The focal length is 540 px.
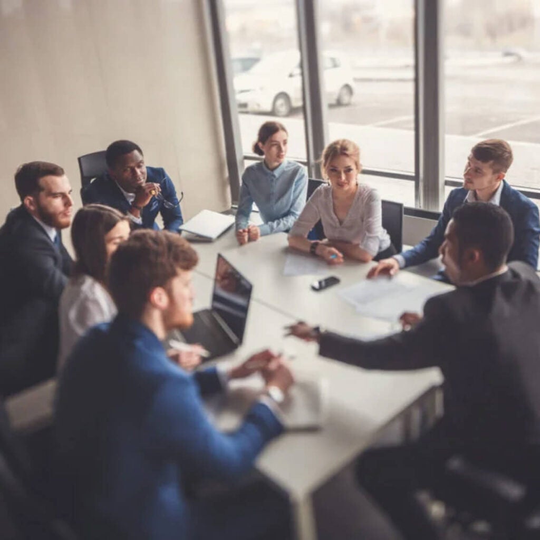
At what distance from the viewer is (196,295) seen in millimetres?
2389

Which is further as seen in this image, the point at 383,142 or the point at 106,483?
the point at 383,142

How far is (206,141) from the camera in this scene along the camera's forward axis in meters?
5.45

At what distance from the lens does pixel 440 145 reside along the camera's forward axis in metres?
3.94

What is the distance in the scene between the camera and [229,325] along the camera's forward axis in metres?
2.02

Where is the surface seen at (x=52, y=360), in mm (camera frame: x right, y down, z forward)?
(-846, 352, 2086)

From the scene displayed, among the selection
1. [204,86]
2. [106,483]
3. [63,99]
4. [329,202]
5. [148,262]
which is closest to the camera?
[106,483]

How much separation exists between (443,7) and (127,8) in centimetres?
267

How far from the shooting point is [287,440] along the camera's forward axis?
4.61ft

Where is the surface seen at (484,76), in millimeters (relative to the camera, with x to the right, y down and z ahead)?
(1515, -1366, 3791)

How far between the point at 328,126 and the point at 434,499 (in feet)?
12.4

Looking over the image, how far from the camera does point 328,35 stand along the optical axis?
4.42m

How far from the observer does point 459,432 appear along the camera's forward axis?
5.09 feet

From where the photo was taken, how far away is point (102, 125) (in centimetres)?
473

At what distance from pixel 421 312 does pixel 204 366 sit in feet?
2.70

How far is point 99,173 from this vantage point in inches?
151

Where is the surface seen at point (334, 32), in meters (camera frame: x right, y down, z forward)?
(0.52, -1.94, 4.38)

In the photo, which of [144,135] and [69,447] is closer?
[69,447]

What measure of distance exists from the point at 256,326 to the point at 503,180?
1.58 meters

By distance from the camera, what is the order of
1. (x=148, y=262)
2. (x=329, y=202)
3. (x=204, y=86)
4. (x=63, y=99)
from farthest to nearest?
(x=204, y=86) > (x=63, y=99) > (x=329, y=202) > (x=148, y=262)

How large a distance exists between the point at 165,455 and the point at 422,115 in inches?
135

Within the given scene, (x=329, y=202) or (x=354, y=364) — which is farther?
(x=329, y=202)

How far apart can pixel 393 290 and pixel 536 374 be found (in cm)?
81
